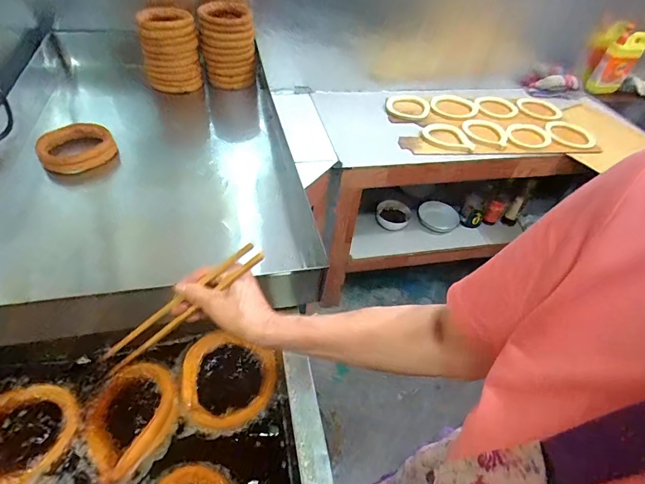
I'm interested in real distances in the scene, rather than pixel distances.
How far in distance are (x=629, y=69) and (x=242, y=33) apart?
2026mm

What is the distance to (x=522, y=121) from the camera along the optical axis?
4.900ft

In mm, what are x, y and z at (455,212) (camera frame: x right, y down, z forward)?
(590, -131, 1669)

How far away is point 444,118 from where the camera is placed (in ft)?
4.73

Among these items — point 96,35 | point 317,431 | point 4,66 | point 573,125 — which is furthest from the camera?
point 573,125

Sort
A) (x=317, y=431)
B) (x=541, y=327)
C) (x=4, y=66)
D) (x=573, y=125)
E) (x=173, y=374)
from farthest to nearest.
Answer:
1. (x=573, y=125)
2. (x=4, y=66)
3. (x=173, y=374)
4. (x=317, y=431)
5. (x=541, y=327)

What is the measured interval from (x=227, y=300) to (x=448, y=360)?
0.25 metres

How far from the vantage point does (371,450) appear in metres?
1.19

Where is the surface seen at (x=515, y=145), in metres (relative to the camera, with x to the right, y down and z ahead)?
(0.690, -0.344, 1.347)

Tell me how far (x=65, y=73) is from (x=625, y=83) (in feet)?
8.61

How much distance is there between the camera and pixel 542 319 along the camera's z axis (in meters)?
0.25

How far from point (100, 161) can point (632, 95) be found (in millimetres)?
2424

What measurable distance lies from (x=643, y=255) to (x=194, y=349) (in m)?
0.63

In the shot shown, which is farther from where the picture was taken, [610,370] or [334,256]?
[334,256]

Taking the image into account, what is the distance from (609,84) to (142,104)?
2318mm

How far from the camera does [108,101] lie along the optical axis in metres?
1.52

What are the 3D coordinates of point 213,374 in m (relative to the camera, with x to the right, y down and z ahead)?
(-0.189, 0.230, 0.653)

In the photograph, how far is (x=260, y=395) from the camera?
626 mm

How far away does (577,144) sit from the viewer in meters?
1.44

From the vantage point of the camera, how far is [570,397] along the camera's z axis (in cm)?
20.8

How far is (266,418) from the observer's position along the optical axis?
60.7 centimetres

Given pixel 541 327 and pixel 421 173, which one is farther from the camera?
pixel 421 173

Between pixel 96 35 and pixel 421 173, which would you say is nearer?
pixel 421 173
